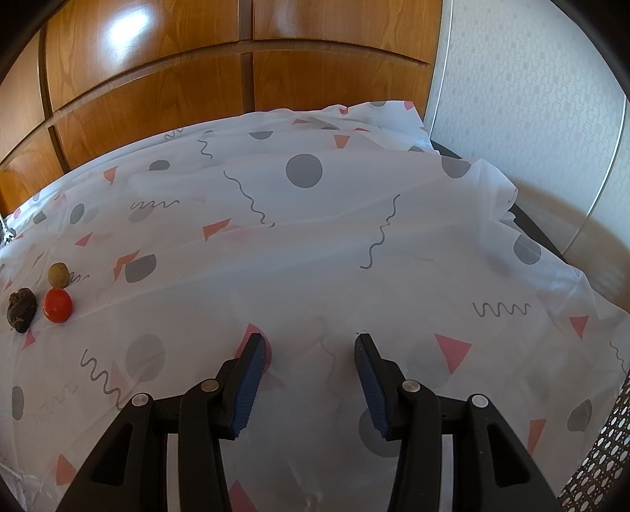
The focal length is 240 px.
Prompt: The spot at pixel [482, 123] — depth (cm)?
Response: ~30.8 centimeters

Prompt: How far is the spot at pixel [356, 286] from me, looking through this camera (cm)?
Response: ~15.2 centimeters

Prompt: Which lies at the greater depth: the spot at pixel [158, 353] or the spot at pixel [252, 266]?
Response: the spot at pixel [252, 266]

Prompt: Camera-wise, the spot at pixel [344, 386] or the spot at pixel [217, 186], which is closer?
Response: the spot at pixel [344, 386]

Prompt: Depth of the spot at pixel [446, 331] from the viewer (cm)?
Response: ~13.3 centimeters

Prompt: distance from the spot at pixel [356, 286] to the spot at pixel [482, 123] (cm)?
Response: ~45.0 centimeters

